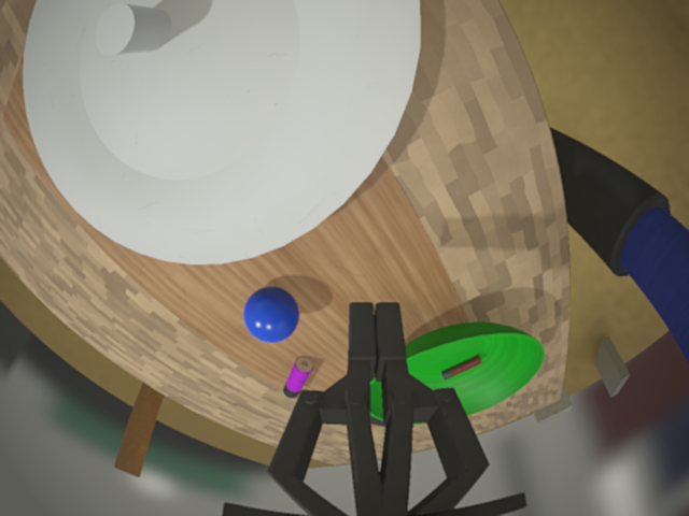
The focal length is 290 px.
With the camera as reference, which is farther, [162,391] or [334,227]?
[162,391]

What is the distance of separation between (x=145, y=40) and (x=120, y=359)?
0.397 metres

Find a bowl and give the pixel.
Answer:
(481,381)

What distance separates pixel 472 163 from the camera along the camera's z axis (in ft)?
0.488

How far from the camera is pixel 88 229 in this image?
0.170 m

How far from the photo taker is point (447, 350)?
0.833ft

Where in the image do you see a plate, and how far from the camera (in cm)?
(218,117), 12.7 cm

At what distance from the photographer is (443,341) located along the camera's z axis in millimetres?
183

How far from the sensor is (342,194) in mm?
141

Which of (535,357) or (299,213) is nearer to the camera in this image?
(299,213)

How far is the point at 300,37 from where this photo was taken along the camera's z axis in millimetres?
104

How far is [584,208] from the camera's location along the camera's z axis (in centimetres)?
19.6

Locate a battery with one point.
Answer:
[297, 376]

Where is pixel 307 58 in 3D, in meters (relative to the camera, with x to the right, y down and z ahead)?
(-0.017, -0.093, 0.110)

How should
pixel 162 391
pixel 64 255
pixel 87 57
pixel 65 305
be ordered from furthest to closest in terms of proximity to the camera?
pixel 162 391 → pixel 65 305 → pixel 64 255 → pixel 87 57

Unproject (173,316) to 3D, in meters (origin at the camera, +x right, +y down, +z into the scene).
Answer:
(-0.159, 0.055, 0.232)

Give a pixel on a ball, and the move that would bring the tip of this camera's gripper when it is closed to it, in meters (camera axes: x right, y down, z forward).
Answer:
(271,314), offset (-0.059, 0.009, 0.048)

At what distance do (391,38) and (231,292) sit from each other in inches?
7.77

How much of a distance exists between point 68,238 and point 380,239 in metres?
0.274

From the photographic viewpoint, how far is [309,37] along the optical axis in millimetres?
104
